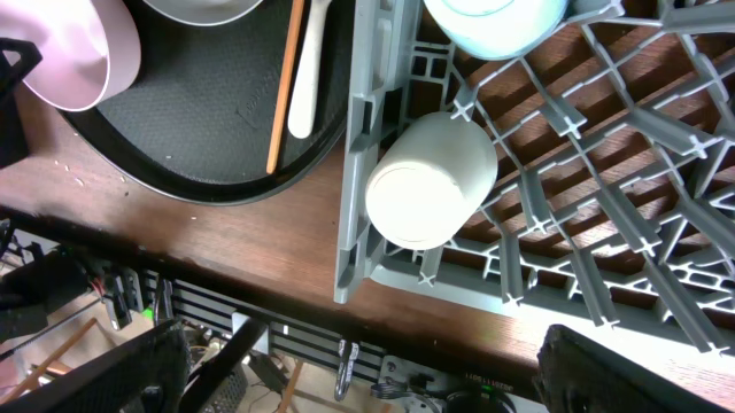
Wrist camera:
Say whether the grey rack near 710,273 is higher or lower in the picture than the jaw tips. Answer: Higher
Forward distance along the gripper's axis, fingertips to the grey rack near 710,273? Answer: 14.1 cm
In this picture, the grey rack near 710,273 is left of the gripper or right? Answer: Right
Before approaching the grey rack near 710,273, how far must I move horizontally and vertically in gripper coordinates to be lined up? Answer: Right by 23.6 cm; down by 7.6 cm
